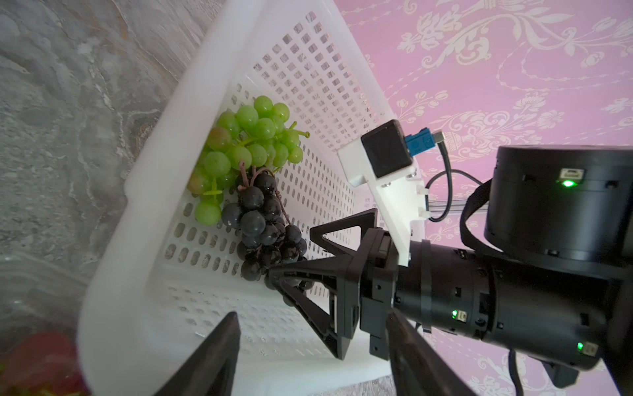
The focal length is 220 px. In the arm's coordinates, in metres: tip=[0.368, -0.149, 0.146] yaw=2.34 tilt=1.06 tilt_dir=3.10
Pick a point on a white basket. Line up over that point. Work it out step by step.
White basket: pixel (113, 291)
Spot straight below the gripper: (181, 282)
Offset right in the image ≈ -0.062 m
Offset up in the image ≈ 0.018 m, ignoring height (the point only appears below the landing spot because of the viewpoint)
Image right, in the arm's axes = (cos(yaw), sin(yaw)) = (cos(2.34), sin(2.34)) = (-0.696, 0.718)
Image up, in the arm's axes = (-sin(yaw), cos(yaw)) = (-0.718, -0.696)
Move = offset right × image right + offset up × image up = -0.062 × (-0.696, 0.718) + 0.018 × (-0.718, -0.696) = (0.030, -0.057) m
New position = tip + move = (0.368, -0.149) + (0.030, -0.057) = (0.398, -0.206) m
Distance to move = √(0.030² + (-0.057)²) = 0.064 m
Lined up to begin with (within 0.02 m)? 0.064 ≥ 0.02, so no
